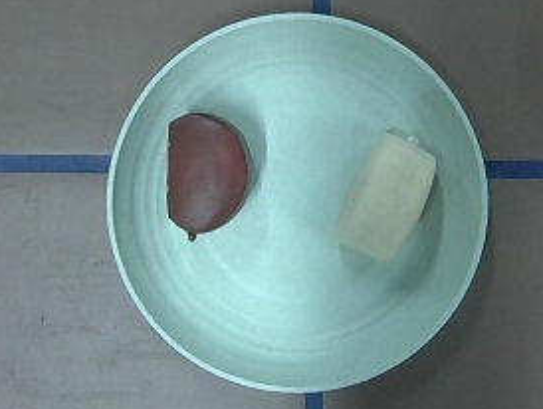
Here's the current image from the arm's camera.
Tell me the distance between the camera and point (78, 340). Answer in a sentence.
=> Seen from the camera, point (78, 340) lies at a depth of 0.522m.
Need depth of point (536, 346) from the camera. Answer in a sentence.
=> As far as I can tell, point (536, 346) is 0.512m from the camera.
Depth estimate for point (322, 368), please. Tell me briefly.
=> The distance between the lens and point (322, 368) is 0.502m.
Looking at this photo, what's the depth of point (244, 112)? Tell me briefly.
=> From the viewpoint of this photo, point (244, 112) is 0.505m away.
